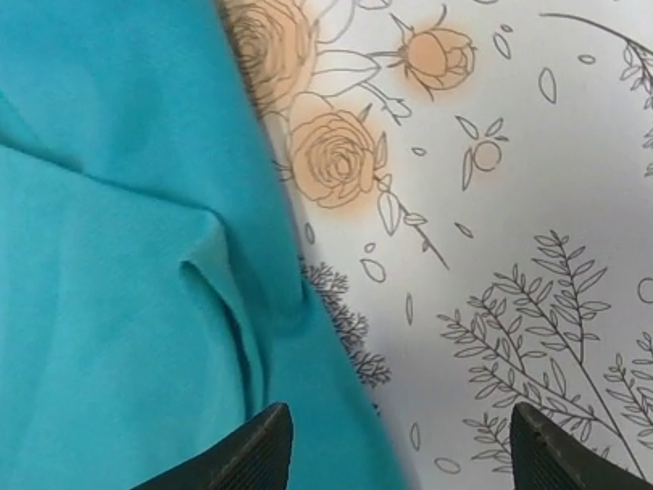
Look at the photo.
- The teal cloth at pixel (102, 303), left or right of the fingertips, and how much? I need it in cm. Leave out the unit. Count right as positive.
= -8.7
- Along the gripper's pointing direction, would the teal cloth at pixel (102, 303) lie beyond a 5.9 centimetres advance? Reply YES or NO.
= NO
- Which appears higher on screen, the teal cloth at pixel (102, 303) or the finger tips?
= the teal cloth at pixel (102, 303)
